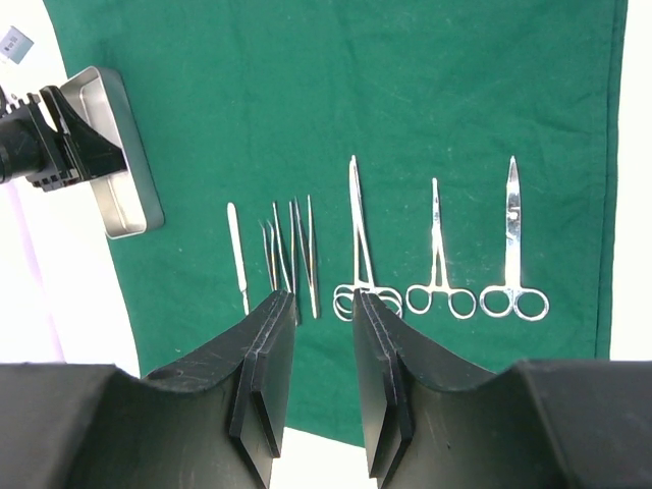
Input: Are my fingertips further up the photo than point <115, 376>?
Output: yes
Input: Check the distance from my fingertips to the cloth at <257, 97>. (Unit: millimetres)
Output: 305
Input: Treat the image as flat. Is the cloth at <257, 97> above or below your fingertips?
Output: above
